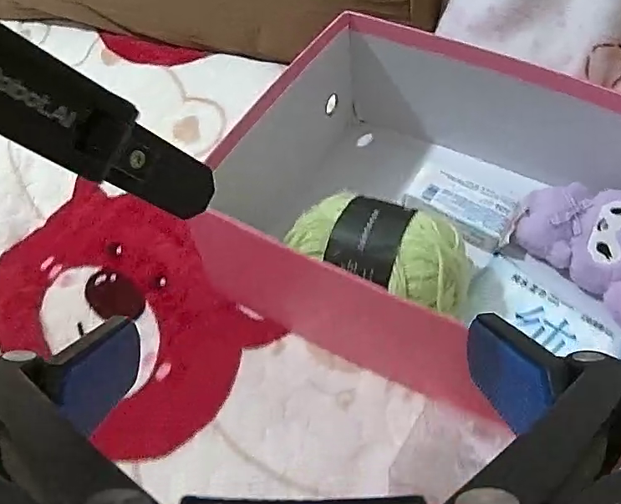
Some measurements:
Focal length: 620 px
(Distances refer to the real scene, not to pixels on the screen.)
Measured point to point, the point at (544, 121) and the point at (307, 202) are 19.1cm apart.
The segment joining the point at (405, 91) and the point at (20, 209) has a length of 34.1cm.
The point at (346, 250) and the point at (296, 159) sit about 12.6cm from each other.
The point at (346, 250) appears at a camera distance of 37.2cm.
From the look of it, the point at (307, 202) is 48.4cm from the camera.
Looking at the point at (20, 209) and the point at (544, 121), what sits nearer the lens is the point at (544, 121).
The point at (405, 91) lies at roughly 47.7cm from the camera.
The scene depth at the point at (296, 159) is 47.2cm.
